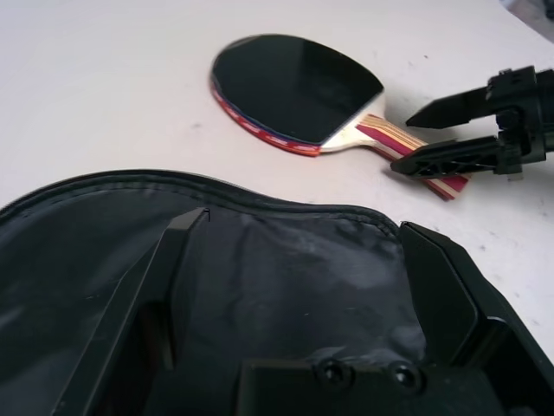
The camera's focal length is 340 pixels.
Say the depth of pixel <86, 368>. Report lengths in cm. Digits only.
6.4
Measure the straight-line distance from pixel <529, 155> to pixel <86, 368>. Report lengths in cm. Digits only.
28.8
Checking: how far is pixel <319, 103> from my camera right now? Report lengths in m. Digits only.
0.309
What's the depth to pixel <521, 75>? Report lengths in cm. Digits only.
24.5
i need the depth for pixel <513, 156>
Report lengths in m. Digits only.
0.241
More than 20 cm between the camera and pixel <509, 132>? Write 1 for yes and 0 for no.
1
